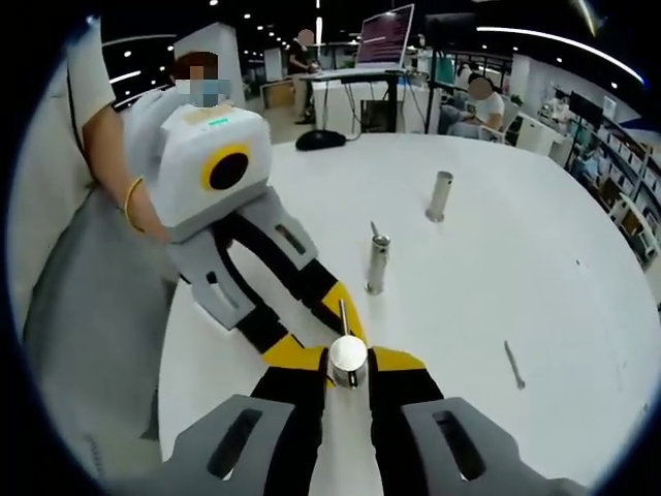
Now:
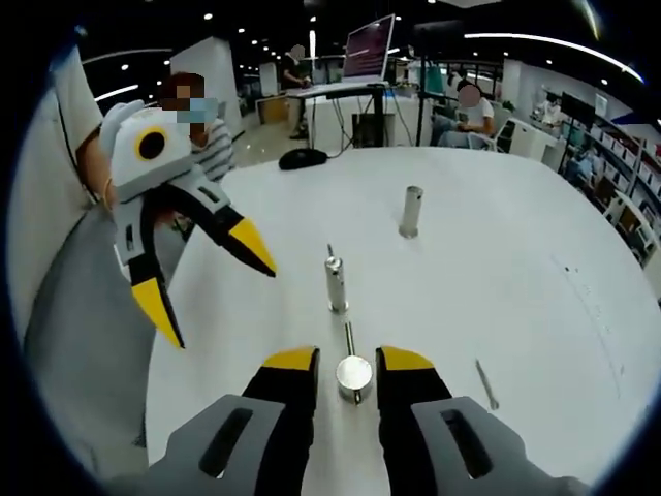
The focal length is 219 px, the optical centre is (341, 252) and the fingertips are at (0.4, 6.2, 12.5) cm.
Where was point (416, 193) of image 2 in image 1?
[447, 178]
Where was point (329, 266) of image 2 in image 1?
[377, 243]
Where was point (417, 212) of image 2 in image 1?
[446, 197]
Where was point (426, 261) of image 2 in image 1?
[451, 245]
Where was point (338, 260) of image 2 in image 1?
[385, 239]
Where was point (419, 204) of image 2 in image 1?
[448, 189]
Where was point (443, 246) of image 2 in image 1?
[468, 232]
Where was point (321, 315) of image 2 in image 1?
[357, 295]
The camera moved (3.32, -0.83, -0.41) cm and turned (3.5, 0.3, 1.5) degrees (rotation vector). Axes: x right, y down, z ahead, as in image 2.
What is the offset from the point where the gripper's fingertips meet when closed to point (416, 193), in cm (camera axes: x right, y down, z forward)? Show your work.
Match in image 1: (447, 178)
Lens distortion: too large to triangulate
Depth by eye ≈ 22.9 cm
Right of the camera ≈ 8.4 cm
Down from the camera ≈ -6.5 cm
Offset = (right, down, depth) − fingertips = (8.4, -6.5, 22.9) − (0.4, 6.2, 12.5) = (8.0, -12.7, 10.4) cm
Would the fingertips close on that exact spot? no
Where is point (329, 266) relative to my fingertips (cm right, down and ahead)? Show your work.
Match in image 1: (377, 243)
Lens distortion: small
With the camera's turn undone = (377, 243) rotated by (-3.5, -0.3, -1.5) degrees = (376, 255)
Shift in x = 376 − 329 = 47 px
Pixels from centre = 376 − 341 = 35 px
Depth = (focal length × move right − pixels from centre × move ahead) / shift = (219 × 3.32 − 35 × (-0.41)) / 47 = (727.08 − (-14.35)) / 47 = 741.43 / 47 = 15.8 cm
Right of the camera = (x − centre x) × depth / focal length = (329 − 341) × 15.8 / 219 = -0.9 cm
Down from the camera = (y − centre y) × depth / focal length = (266 − 252) × 15.8 / 219 = 1.0 cm
Offset = (right, down, depth) − fingertips = (-0.9, 1.0, 15.8) − (0.4, 6.2, 12.5) = (-1.3, -5.2, 3.3) cm
Would the fingertips close on that exact spot? no
